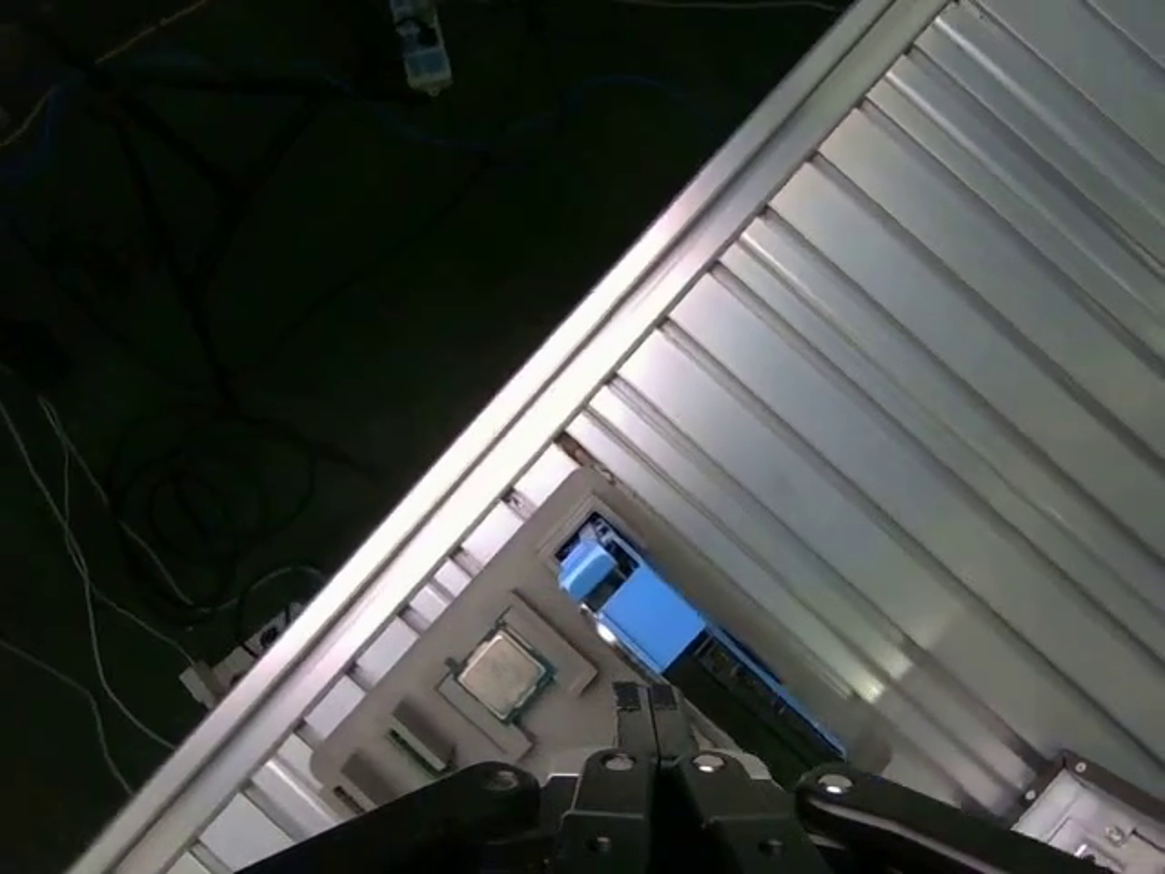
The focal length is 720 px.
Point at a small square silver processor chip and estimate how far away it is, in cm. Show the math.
Position in the image: (499, 674)
Opposite edges: (478, 701), (525, 647)
Size in pixels = sqrt((525 - 478)**2 + (701 - 647)**2) = 72 px
Actual size ~ 3.4 cm
Distance = focal length * actual size / size in pixels = 720 * 3.4 / 72 = 34.0 cm
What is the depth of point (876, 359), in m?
0.374
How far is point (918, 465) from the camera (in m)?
0.372
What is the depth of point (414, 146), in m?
1.211
